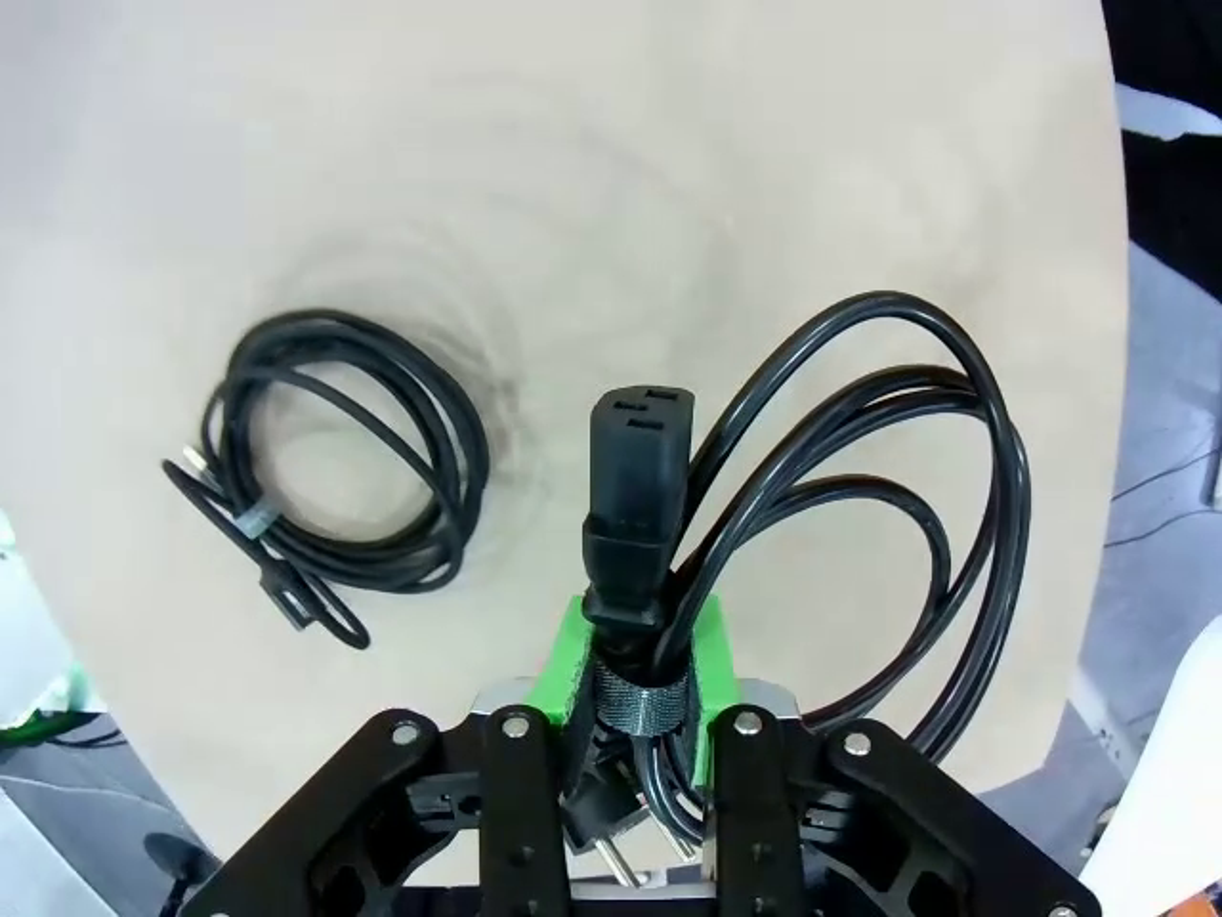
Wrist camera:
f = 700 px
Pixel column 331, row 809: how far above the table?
203 mm.
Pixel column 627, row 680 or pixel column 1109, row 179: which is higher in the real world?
Pixel column 627, row 680.
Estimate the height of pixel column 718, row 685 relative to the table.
172 mm.
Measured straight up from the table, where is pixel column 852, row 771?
196 mm.
